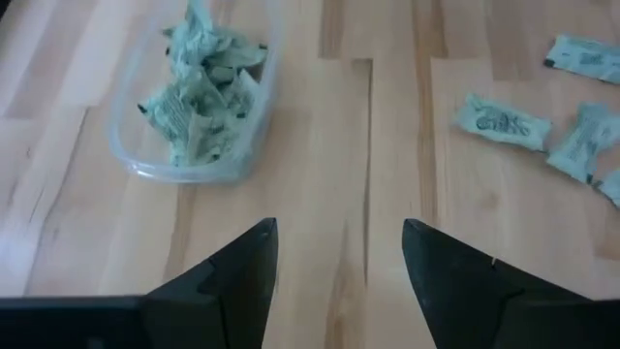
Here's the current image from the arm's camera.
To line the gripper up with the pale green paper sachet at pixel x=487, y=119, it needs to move 10.8 centimetres right.
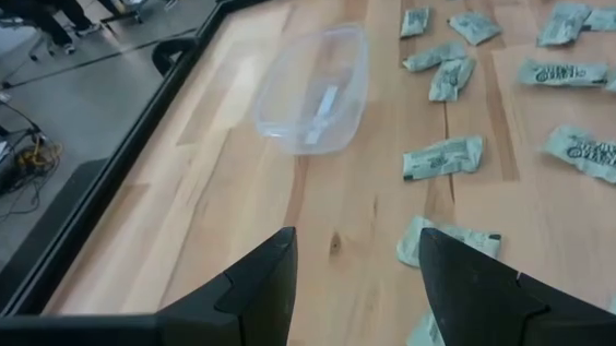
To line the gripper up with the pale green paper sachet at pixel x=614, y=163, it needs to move 16.9 centimetres right.
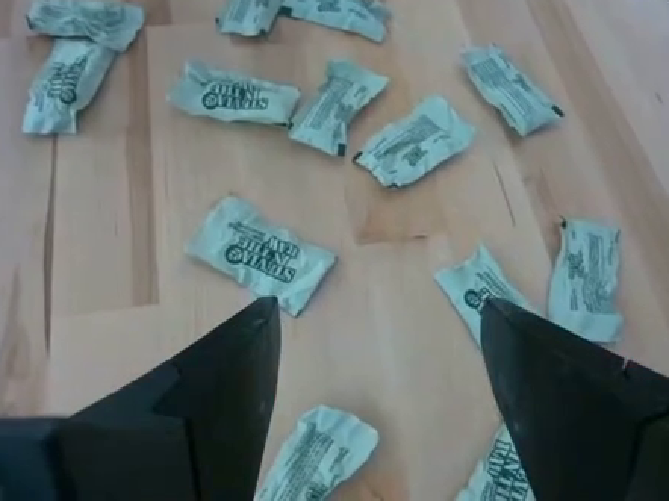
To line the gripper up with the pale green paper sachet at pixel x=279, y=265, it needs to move 3.6 centimetres left.
